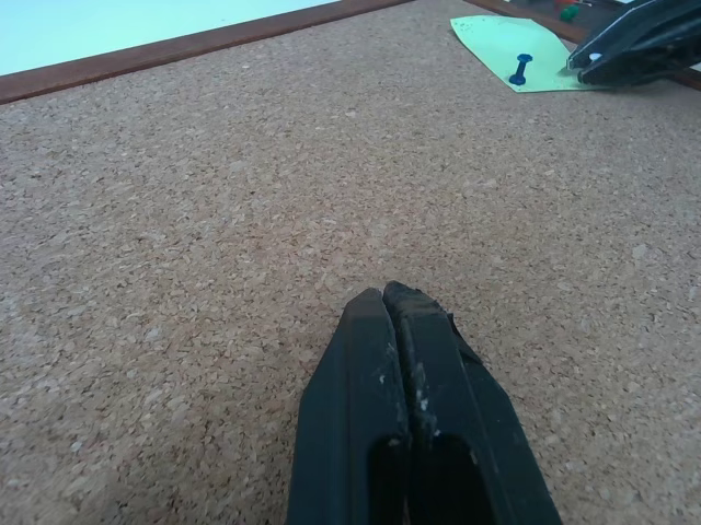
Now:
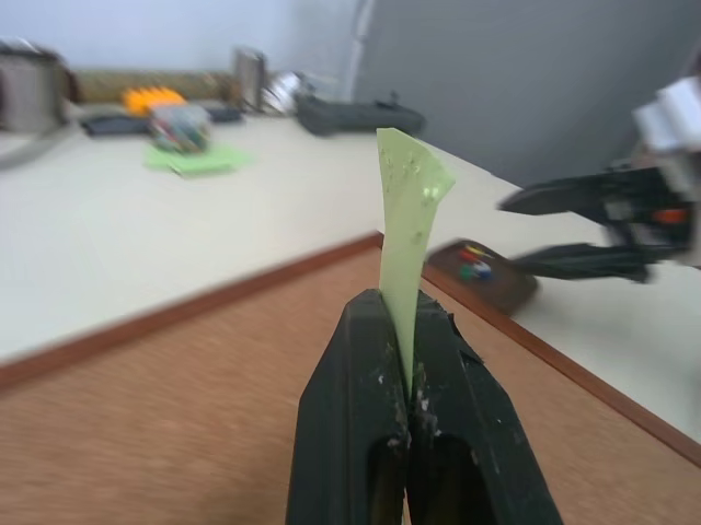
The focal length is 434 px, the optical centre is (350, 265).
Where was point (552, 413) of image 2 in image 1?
[696, 130]
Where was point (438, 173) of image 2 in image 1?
moved
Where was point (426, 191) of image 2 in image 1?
moved
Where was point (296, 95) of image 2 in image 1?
out of view
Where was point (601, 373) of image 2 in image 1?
out of view
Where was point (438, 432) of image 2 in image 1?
on the gripper
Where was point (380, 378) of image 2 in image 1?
on the gripper
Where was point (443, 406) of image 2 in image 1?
on the gripper
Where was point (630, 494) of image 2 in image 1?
out of view
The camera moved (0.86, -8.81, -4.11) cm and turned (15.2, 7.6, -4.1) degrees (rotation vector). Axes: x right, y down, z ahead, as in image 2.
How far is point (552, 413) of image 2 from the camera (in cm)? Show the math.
Match in image 1: (696, 130)
Lens distortion: small
Corrected for the turn = (696, 130) rotated by (-15.2, -7.6, 4.1) degrees = (604, 275)
Shift in y = 275 − 413 = -138 px
Pixels from centre = 275 − 265 = 10 px
Depth = (focal length × move down − pixels from centre × move ahead) ÷ shift = (434 × (-8.81) − 10 × (-4.11)) ÷ (-138) = (-3823.54 − (-41.1)) ÷ (-138) = -3782.44 ÷ (-138) = 27.4 cm
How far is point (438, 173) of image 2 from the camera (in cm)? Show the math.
Match in image 1: it moved, so can't triangulate
Depth ≈ 7.2 cm
